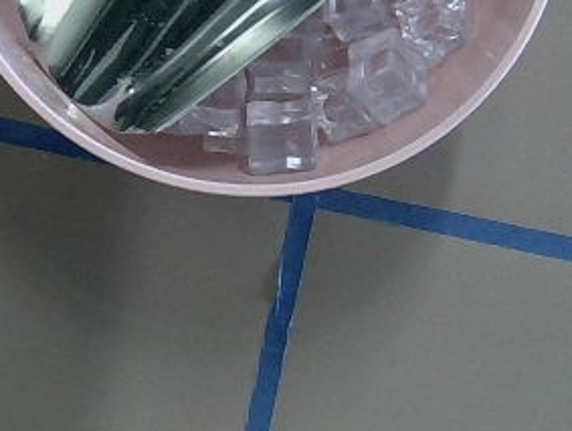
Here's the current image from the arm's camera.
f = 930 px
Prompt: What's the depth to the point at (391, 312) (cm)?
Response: 39 centimetres

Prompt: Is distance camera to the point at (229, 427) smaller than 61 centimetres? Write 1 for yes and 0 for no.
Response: 1

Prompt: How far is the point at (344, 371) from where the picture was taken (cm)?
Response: 39 centimetres

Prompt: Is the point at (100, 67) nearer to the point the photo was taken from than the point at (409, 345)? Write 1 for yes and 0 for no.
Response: 1

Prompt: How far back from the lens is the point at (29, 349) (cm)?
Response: 37 centimetres

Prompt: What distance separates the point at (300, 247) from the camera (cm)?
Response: 39 centimetres

